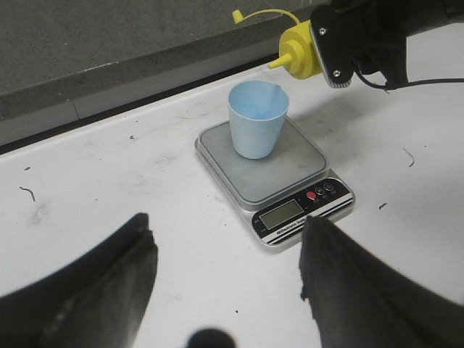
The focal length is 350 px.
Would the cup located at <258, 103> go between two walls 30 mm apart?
no
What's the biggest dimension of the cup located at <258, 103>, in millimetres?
99 mm
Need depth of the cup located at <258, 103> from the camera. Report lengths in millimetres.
461 mm
